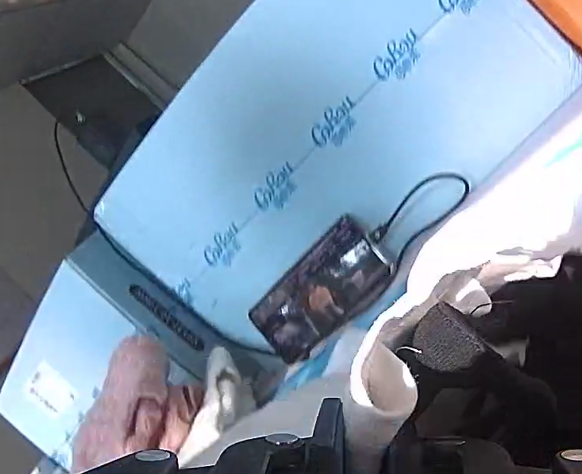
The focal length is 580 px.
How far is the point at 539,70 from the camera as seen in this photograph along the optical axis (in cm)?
50.1

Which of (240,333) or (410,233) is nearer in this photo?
(410,233)

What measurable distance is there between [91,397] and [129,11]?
163.70 inches

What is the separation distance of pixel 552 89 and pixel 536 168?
12.0cm

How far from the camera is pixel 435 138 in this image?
0.539 m

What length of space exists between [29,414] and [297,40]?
76.0 centimetres

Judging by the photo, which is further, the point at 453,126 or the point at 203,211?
the point at 203,211

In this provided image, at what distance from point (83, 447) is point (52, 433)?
368 millimetres

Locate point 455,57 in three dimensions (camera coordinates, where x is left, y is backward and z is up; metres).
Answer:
(-0.147, -0.513, 0.166)

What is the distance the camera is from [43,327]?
76.5 centimetres

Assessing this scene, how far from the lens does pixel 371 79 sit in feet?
1.755

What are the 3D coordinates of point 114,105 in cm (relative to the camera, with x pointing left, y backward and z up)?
(134.0, -426.9, 99.1)

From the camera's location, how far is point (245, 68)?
1.823 ft

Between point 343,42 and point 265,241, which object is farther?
point 265,241

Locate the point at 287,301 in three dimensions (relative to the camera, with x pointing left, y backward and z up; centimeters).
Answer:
(0.4, -60.8, -6.5)

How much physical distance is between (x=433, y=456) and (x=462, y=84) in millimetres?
484

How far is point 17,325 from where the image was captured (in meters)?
2.686

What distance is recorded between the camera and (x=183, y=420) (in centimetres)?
54.9

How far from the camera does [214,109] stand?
57.5cm

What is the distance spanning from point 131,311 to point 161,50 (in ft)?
13.921

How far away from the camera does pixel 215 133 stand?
1.912 ft
